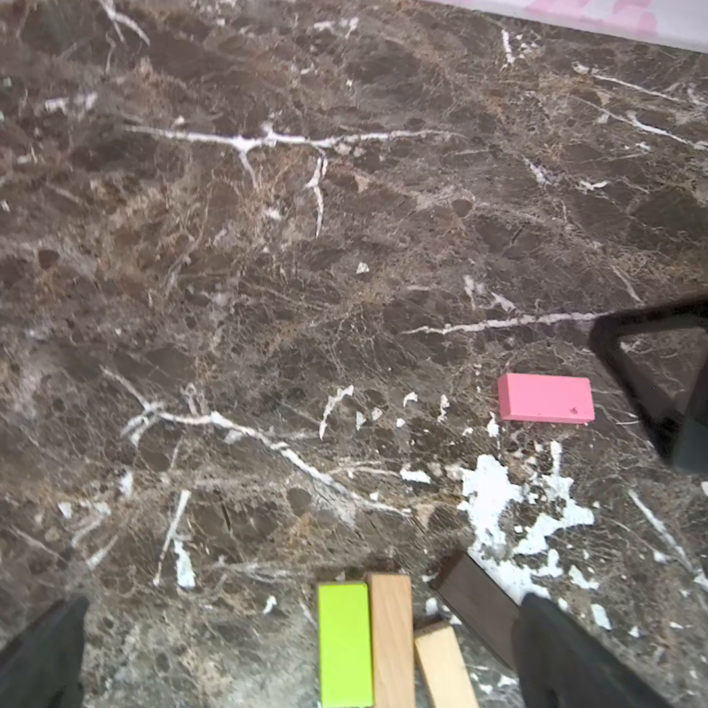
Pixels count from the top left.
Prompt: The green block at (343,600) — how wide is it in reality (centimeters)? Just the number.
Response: 3.0

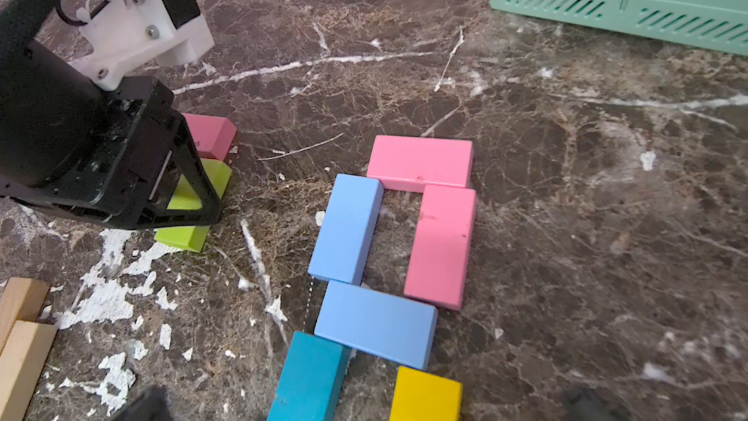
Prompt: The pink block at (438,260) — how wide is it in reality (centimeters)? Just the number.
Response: 2.9

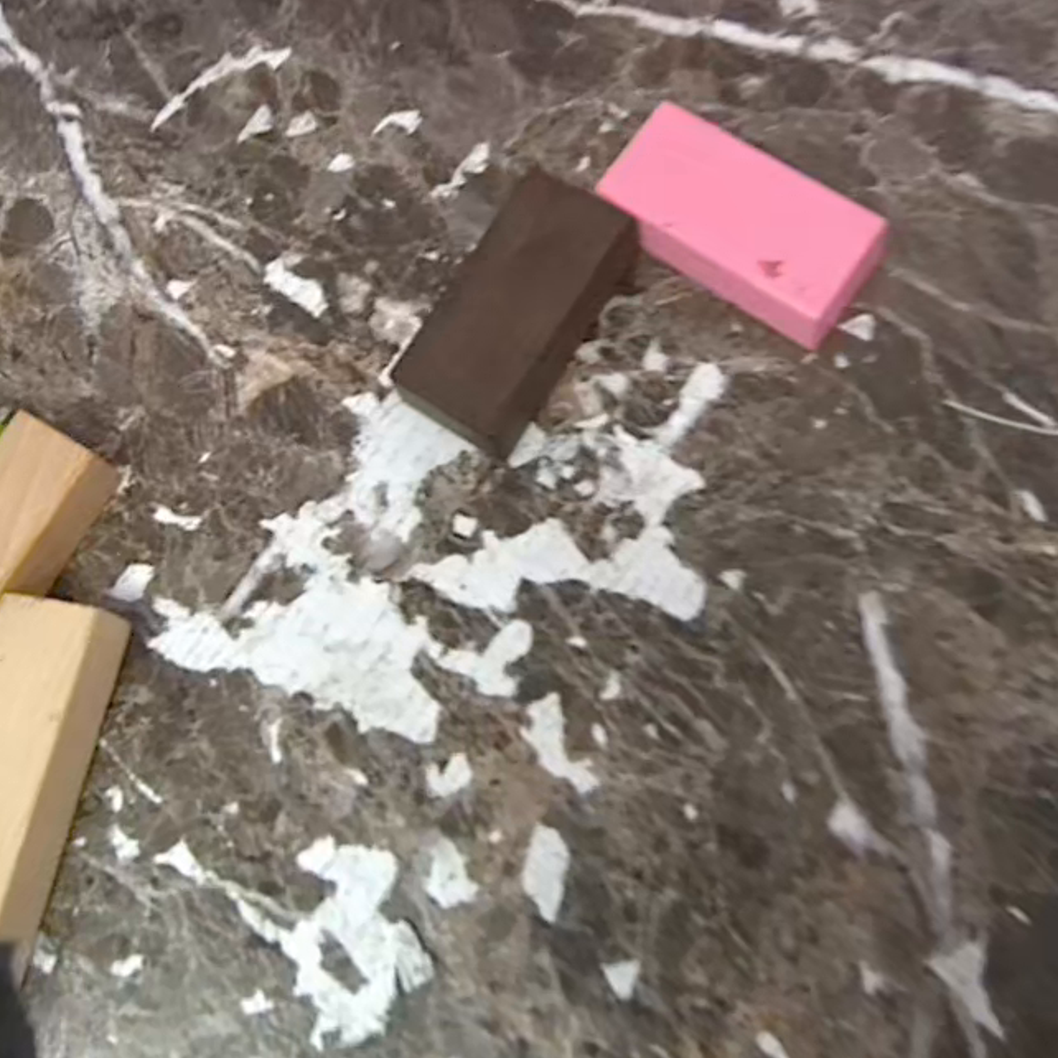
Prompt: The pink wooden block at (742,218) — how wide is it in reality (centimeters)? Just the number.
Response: 3.3

